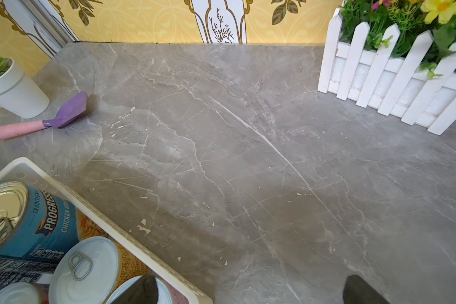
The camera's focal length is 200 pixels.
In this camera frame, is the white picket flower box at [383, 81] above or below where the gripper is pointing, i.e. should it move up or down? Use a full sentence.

In the wrist camera frame, the gripper points at the white picket flower box by going up.

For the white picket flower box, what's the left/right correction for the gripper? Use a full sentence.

The side offset from the fingertips to the white picket flower box works out to 20.5 centimeters right.

